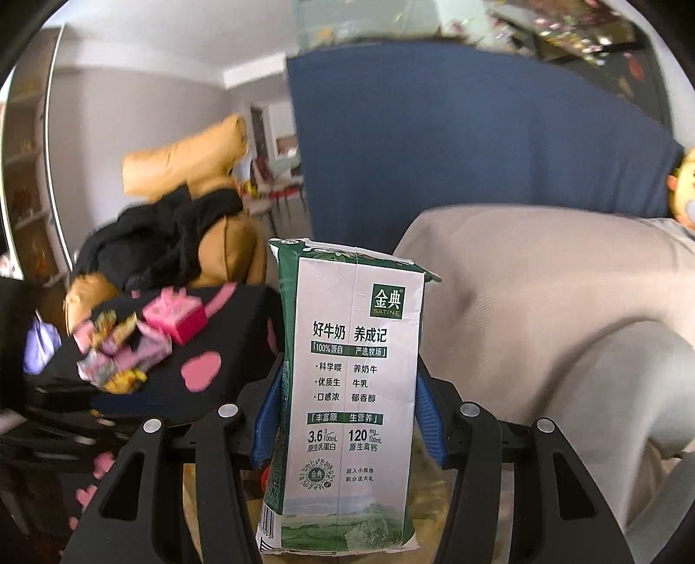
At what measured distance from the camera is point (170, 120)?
2.263 m

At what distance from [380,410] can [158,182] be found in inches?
49.74

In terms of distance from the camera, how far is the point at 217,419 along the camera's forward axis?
2.74 inches

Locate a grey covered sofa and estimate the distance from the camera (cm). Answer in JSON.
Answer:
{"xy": [543, 304], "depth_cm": 14.7}

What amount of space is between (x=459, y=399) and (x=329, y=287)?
0.213ft

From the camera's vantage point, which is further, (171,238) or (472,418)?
(171,238)

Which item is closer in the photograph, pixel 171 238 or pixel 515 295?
pixel 515 295

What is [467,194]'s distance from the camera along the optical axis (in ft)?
1.166

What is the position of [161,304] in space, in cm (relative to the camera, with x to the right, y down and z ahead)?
(-33.3, 2.2, 39.6)

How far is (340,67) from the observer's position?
27.8cm

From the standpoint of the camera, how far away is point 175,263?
0.652 metres

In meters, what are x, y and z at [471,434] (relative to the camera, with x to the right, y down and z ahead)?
(0.037, 0.042, 0.065)

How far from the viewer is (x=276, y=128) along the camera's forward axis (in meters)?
4.948

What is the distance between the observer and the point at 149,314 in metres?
0.379

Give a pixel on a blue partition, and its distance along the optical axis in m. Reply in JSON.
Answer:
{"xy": [435, 143], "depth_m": 0.326}

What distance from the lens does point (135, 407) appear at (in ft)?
0.838

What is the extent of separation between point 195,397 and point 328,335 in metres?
0.289

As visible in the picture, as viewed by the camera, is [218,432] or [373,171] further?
[373,171]

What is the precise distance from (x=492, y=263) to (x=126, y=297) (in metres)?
0.759
